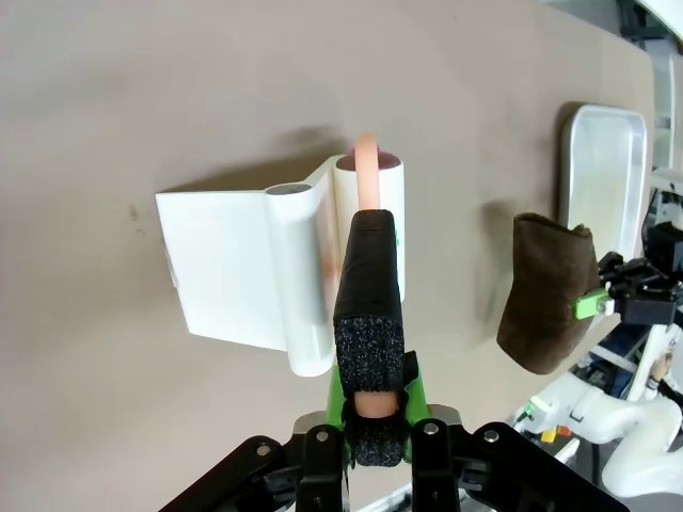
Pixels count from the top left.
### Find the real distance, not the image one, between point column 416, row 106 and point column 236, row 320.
Going straight from point column 416, row 106 to point column 236, row 320 covers 217 mm.

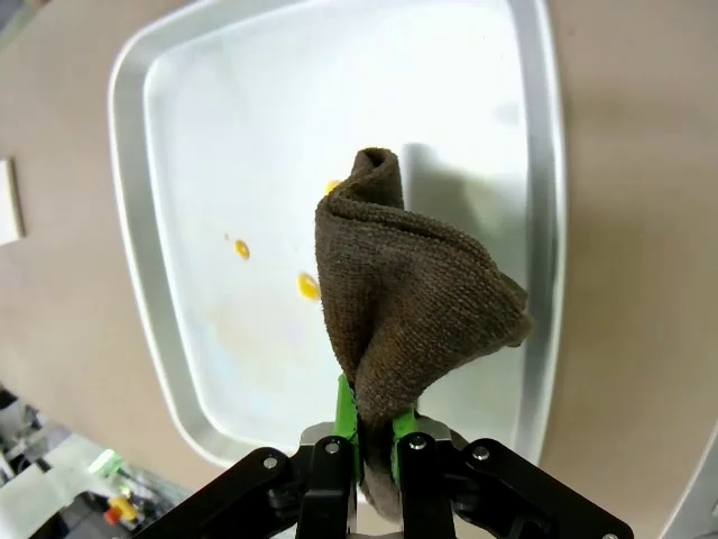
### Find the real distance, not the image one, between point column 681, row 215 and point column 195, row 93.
Going straight from point column 681, row 215 to point column 195, row 93 covers 315 mm.

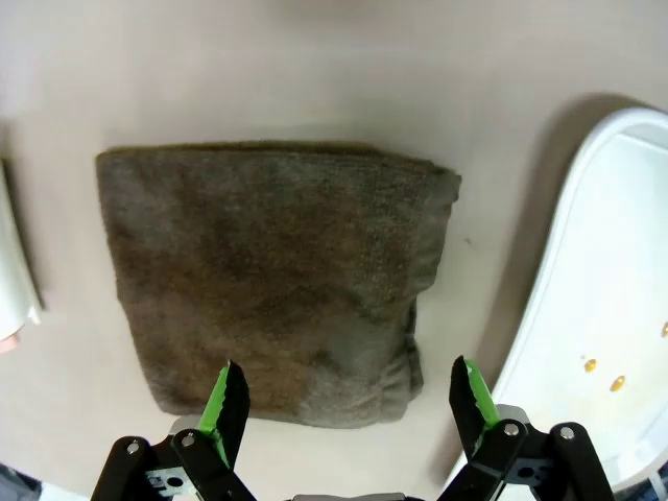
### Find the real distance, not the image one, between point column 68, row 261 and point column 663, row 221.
Going straight from point column 68, row 261 to point column 663, row 221 covers 349 mm.

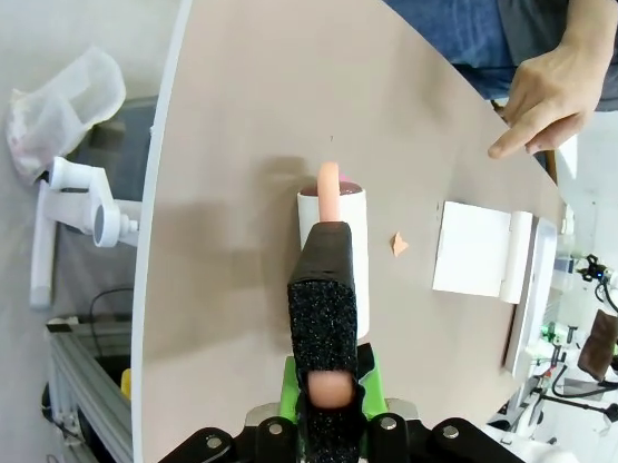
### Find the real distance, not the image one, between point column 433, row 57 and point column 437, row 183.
Going straight from point column 433, row 57 to point column 437, row 183 covers 140 mm.

